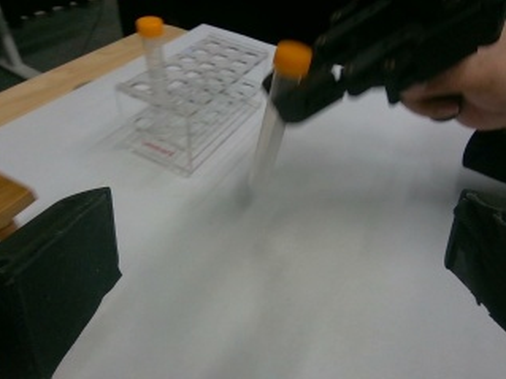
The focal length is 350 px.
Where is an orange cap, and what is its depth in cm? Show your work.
Pixel: (292, 59)
Edges: (288, 76), (296, 41)
Apparent span = √((296 − 288)² + (76 − 41)²) = 36 px
Physical span ≈ 2.0 cm
Distance = focal length × physical span / apparent span = 350 × 2.0 / 36 = 19.4 cm
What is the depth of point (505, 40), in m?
0.21
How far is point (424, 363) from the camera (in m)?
0.23
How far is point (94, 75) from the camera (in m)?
0.49
